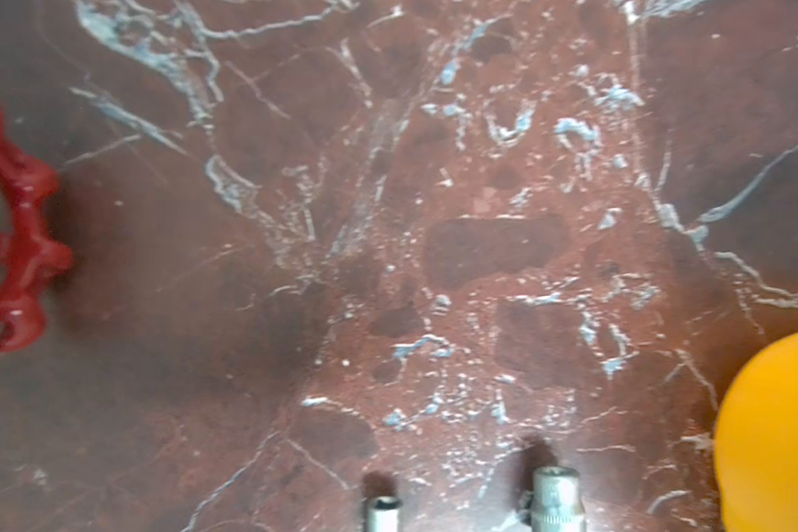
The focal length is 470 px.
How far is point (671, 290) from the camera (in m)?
0.176
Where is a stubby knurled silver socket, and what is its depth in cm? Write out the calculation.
Position in the image: (556, 495)
Edge pixels: (530, 512), (583, 507)
Size in pixels = √((583 − 530)² + (512 − 507)²) = 53 px
True size ≈ 1.8 cm
Distance = focal length × true size ÷ size in pixels = 470 × 1.8 ÷ 53 = 16.0 cm
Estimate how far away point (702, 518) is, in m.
0.183
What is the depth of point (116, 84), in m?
0.139
